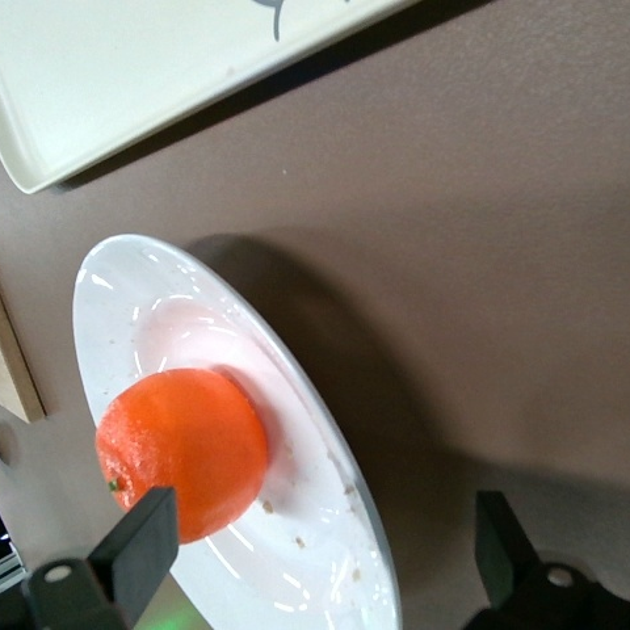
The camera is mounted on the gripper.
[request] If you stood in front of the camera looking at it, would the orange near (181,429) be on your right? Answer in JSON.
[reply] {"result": "yes"}
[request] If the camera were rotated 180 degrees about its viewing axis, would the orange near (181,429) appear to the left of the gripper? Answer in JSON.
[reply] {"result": "no"}
